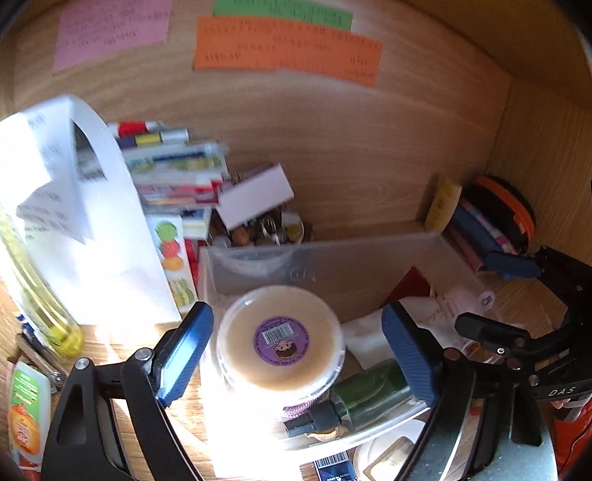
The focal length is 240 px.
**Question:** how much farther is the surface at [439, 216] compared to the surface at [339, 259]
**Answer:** Approx. 12.7 cm

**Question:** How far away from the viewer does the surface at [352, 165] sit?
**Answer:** Approx. 31.1 cm

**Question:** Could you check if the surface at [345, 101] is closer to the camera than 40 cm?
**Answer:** Yes

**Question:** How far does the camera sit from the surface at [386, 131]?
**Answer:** Approx. 28.9 cm

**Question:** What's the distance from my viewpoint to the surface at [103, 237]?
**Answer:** Approx. 13.4 cm

